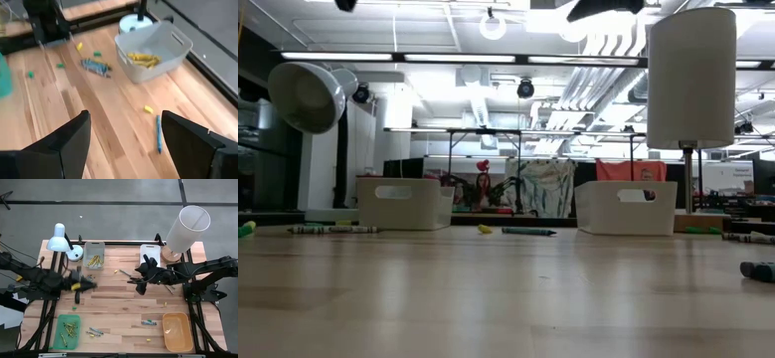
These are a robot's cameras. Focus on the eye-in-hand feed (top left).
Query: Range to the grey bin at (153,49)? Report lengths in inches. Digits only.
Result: 21.5
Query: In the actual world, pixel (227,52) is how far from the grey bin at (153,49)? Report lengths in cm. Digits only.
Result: 165.7
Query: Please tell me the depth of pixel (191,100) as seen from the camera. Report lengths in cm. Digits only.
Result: 44.6
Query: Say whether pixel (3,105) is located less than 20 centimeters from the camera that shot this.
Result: no
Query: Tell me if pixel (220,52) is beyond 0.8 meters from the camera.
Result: yes
